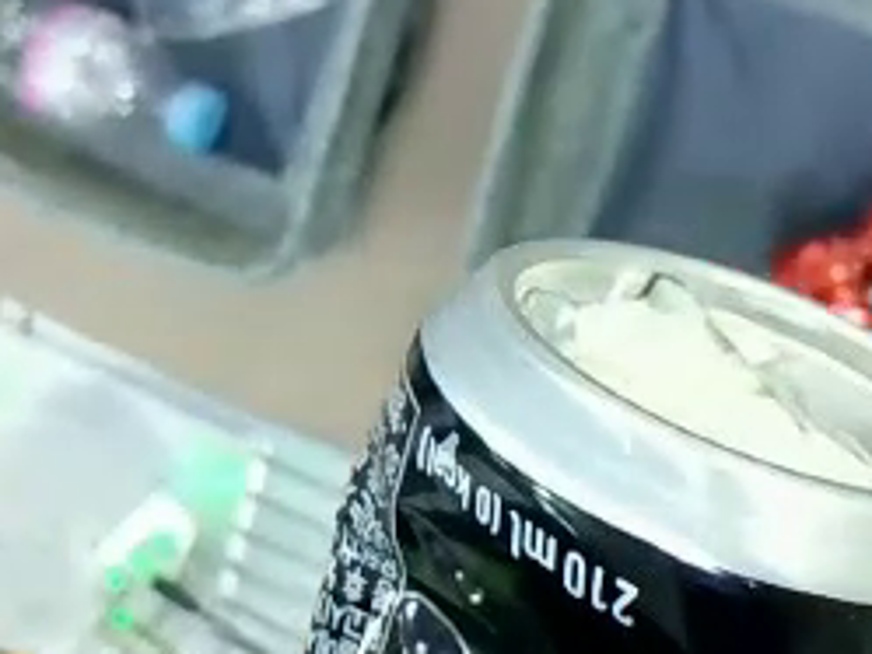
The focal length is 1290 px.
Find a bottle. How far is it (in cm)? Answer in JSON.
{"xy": [78, 68], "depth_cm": 58.2}
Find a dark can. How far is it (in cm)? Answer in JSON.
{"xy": [607, 610], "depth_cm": 8.8}
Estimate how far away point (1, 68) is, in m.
0.594
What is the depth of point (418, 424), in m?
0.098
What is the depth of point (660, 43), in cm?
54.3
